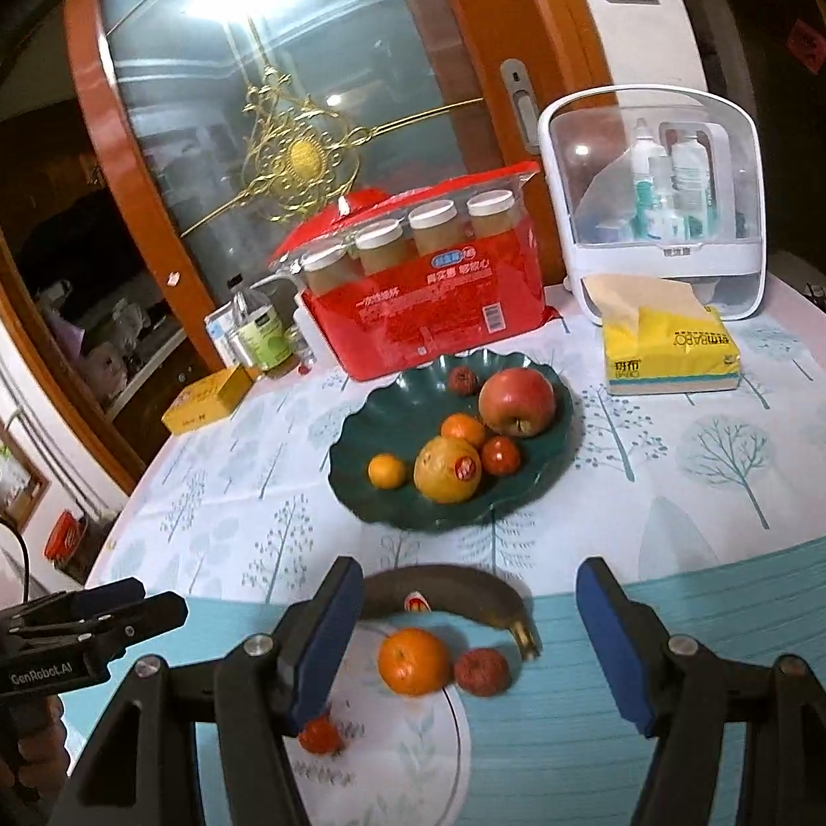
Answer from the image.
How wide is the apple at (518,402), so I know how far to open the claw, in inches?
approximately 2.6 inches
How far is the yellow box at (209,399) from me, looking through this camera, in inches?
approximately 23.5 inches
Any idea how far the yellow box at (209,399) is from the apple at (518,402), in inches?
approximately 22.0 inches
